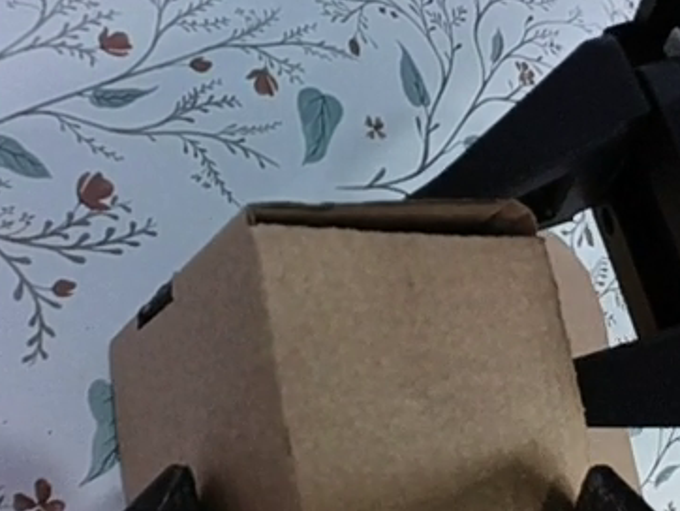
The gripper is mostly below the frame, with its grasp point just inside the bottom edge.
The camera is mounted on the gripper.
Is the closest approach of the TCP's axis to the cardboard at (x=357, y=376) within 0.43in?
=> No
